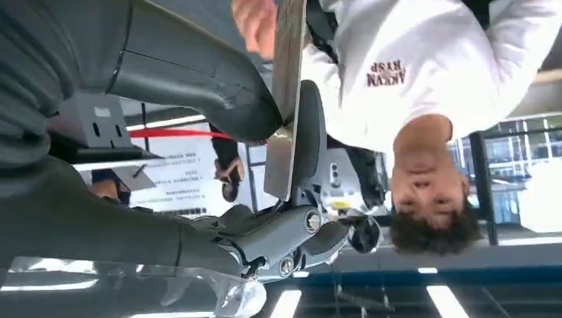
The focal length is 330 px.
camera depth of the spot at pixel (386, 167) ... 1.9 m
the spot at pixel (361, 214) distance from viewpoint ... 2.0 m
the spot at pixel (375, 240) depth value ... 2.0 m
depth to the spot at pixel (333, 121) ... 0.9 m
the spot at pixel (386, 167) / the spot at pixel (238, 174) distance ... 3.7 m
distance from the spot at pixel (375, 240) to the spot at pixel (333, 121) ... 1.3 m
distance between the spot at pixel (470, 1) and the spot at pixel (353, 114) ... 0.4 m
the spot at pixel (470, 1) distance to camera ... 0.9 m
